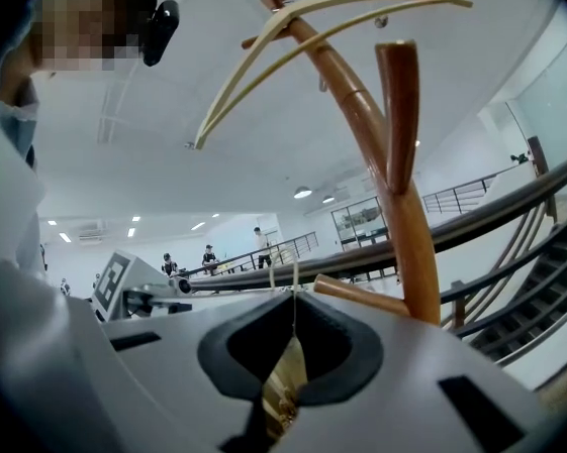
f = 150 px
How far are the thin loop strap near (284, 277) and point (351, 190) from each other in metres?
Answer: around 5.98 m
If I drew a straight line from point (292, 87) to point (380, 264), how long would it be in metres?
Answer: around 3.16 m
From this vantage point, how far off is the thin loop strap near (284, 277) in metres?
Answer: around 0.56 m
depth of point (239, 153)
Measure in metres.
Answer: around 3.51 m
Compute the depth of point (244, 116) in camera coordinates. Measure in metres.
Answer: around 2.52 m
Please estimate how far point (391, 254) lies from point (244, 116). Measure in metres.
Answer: around 3.28 m
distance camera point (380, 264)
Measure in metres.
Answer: around 0.39 m
